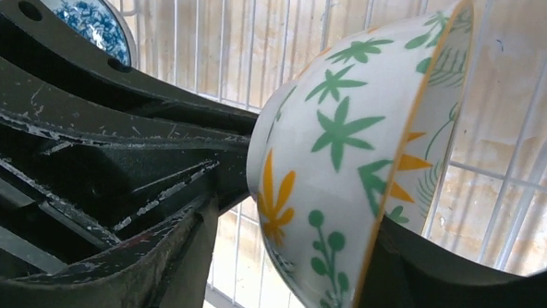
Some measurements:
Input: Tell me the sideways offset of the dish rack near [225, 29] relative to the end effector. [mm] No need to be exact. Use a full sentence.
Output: The sideways correction needed to align the end effector with the dish rack near [225, 29] is 50 millimeters left.
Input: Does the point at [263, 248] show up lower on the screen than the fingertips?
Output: Yes.
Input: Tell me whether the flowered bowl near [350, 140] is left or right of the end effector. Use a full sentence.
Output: To grasp the flowered bowl near [350, 140], the jaws have to slide right.
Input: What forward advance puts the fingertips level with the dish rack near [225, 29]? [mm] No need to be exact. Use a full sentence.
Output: The gripper's remaining advance to be level with the dish rack near [225, 29] is 192 millimeters.
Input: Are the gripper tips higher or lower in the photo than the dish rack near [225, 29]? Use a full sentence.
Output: The gripper tips are lower in the photo.
